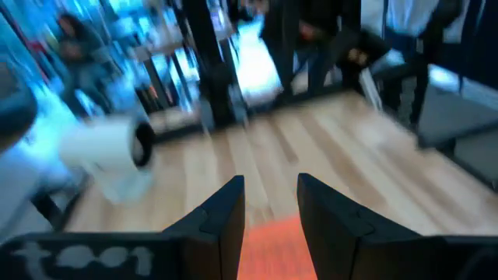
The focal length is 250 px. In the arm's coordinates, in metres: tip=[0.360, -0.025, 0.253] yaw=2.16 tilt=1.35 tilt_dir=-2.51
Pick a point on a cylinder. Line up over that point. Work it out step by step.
Cylinder: at (109, 152)
Spot straight below the gripper: below the picture
Gap right in the picture ≈ -0.296 m
Gap up in the picture ≈ 0.288 m
Picture right, in the arm's axes = (cos(yaw), sin(yaw)) = (cos(2.16), sin(2.16)) = (-0.556, 0.831)
Picture up, in the arm's axes = (-sin(yaw), cos(yaw)) = (-0.831, -0.556)
Move = gap right × picture right + gap up × picture up = -0.296 × (-0.556, 0.831) + 0.288 × (-0.831, -0.556) = (-0.075, -0.406) m
Target = tip + move = (0.360, -0.025) + (-0.075, -0.406) = (0.285, -0.431) m
Length of the move = √((-0.075)² + (-0.406)²) = 0.413 m
Lined up to begin with (within 0.02 m)? 0.413 ≥ 0.02, so no
